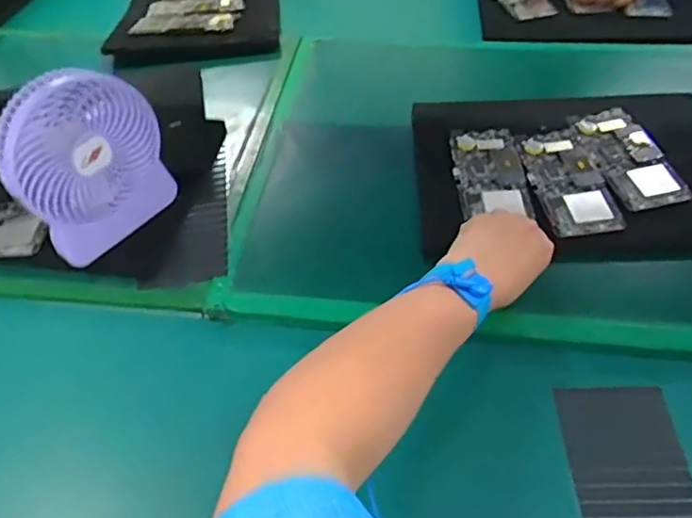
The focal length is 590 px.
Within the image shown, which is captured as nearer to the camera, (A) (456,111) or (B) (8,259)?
(B) (8,259)

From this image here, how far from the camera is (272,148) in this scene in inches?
27.84

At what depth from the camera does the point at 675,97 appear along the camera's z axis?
2.225 feet

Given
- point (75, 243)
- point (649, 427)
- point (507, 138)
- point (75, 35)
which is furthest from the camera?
point (75, 35)

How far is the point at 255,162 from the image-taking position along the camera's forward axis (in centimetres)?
68.8

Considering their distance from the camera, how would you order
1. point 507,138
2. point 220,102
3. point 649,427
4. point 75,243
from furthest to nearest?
point 220,102 → point 507,138 → point 75,243 → point 649,427

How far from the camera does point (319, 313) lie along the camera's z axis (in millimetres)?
542

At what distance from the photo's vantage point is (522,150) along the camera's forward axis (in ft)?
2.111

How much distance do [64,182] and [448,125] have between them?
0.416 m

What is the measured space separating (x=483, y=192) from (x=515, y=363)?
191mm

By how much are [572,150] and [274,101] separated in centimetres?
37.0

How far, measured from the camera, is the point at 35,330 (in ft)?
1.888

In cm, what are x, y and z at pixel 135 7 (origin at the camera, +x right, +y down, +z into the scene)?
(-33.6, -40.3, 94.3)

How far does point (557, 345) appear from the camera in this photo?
0.506 metres

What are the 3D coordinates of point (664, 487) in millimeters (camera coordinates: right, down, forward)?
(237, 170, 432)

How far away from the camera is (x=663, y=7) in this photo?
80.1 centimetres

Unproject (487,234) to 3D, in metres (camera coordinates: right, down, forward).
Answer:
(0.121, -0.021, 0.499)

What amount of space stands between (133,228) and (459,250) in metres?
0.326

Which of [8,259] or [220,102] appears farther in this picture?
[220,102]

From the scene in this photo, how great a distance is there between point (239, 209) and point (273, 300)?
0.449 ft

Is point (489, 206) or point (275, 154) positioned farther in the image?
point (275, 154)

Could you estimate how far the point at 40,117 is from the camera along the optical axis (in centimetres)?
49.5

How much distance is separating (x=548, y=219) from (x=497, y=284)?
0.115 meters
